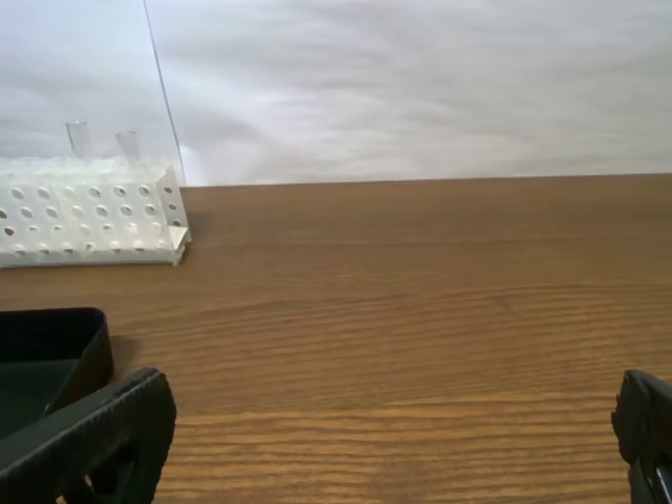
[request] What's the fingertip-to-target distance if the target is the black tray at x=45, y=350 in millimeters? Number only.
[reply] 347
